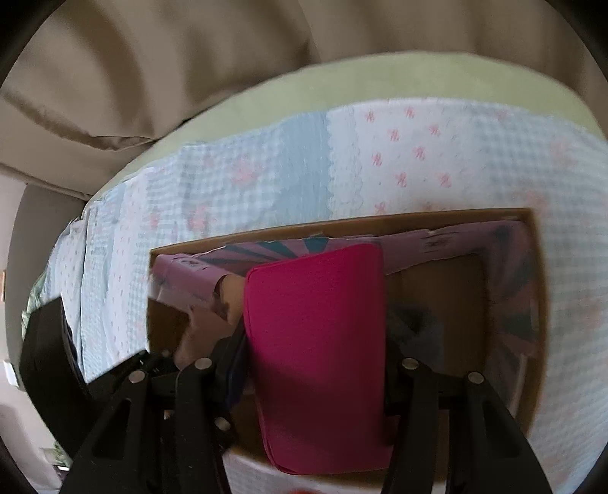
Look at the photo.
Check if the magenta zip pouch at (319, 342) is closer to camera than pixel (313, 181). yes
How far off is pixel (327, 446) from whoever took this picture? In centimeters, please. around 6.9 centimeters
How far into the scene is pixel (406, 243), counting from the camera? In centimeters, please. around 13.7 centimeters
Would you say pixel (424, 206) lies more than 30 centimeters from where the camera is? no
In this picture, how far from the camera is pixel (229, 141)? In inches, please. around 13.0 inches
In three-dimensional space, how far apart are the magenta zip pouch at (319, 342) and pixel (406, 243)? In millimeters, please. around 92 millimeters
